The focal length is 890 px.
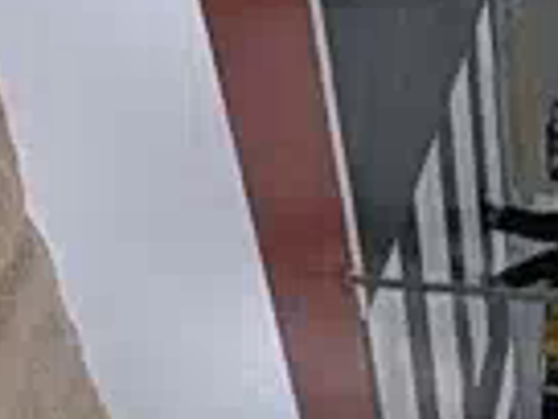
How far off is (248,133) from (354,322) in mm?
1369

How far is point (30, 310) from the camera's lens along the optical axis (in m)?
0.32

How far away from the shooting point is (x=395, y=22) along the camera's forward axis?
4224mm

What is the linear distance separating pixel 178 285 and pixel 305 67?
8.832ft

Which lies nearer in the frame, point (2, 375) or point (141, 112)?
point (2, 375)

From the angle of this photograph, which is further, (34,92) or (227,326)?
(227,326)

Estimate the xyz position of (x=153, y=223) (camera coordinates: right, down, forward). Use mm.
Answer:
(-59, 7, 418)

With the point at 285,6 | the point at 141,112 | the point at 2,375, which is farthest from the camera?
the point at 285,6

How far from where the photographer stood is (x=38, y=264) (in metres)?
0.32

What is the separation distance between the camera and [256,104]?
269.5 centimetres

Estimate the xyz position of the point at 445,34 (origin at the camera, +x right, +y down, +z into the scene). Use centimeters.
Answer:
(88.9, -98.0, 527.7)

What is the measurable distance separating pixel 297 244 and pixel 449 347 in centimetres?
290.3

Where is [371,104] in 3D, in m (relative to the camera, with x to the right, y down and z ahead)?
(0.360, -0.438, 3.877)

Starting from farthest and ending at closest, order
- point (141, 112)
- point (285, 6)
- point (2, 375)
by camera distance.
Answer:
point (285, 6), point (141, 112), point (2, 375)

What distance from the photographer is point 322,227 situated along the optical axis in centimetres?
333.6

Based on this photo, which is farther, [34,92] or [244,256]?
[244,256]

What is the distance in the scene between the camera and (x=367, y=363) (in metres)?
3.97

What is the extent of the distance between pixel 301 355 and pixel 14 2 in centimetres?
290.7

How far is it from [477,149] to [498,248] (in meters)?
1.05

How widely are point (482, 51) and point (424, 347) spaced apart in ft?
7.18

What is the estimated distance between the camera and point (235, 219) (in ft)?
1.64

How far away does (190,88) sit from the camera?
44.3 centimetres

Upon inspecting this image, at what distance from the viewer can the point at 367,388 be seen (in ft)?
13.06
